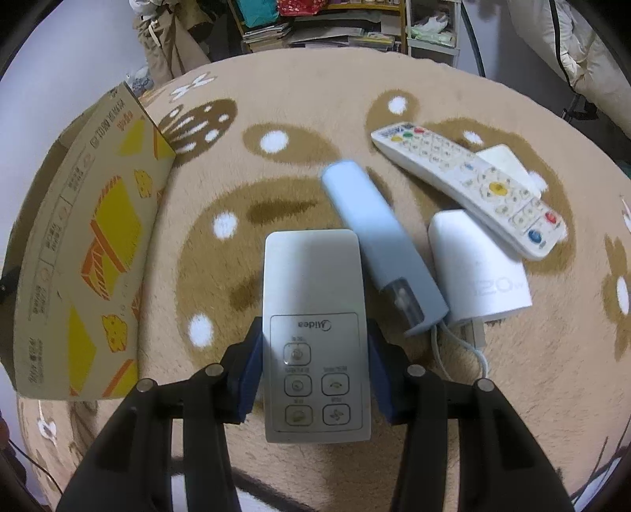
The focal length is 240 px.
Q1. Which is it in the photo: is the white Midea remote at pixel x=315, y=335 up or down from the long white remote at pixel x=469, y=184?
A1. Down

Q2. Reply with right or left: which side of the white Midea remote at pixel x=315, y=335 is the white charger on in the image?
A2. Right

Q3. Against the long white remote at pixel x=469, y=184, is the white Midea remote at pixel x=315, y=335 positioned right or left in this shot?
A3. Left

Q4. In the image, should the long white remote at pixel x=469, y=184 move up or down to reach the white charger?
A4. Down

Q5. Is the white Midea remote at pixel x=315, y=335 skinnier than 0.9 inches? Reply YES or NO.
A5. NO

